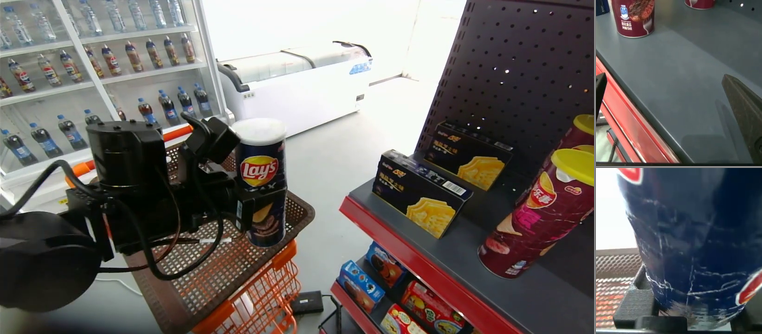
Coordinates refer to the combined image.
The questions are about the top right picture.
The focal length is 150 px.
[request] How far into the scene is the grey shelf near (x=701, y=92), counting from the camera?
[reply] Its depth is about 19.3 cm.
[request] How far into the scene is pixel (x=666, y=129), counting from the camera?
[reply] Its depth is about 15.6 cm.
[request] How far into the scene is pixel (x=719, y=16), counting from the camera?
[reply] Its depth is about 32.9 cm.
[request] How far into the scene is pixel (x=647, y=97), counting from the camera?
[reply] Its depth is about 17.8 cm.
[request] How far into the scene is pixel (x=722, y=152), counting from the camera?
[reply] Its depth is about 15.0 cm.
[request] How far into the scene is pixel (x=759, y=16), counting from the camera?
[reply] Its depth is about 33.6 cm.
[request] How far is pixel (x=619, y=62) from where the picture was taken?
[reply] I'd estimate 20.9 cm.
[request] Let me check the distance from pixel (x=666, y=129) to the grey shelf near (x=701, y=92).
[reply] Close to 6.5 cm.
